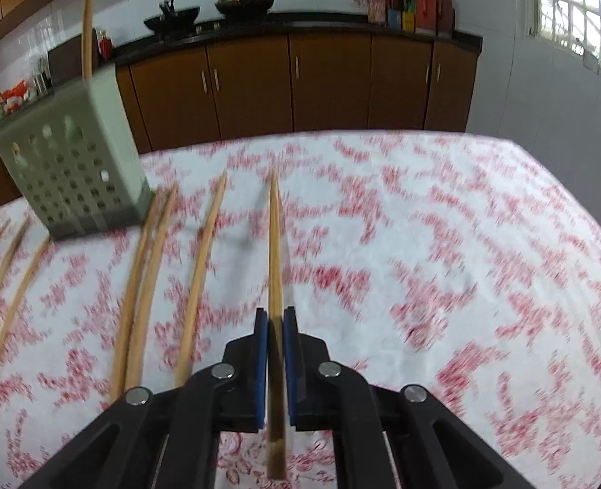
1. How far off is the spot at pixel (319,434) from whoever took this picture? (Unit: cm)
11.9 centimeters
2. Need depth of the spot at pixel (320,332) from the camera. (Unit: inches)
6.4 inches
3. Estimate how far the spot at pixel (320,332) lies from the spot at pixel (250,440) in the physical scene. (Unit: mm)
76 millimeters
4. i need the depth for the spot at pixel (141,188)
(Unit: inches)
9.3 inches
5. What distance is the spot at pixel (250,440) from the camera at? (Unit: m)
0.116 meters
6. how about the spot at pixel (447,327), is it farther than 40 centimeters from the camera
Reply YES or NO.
NO
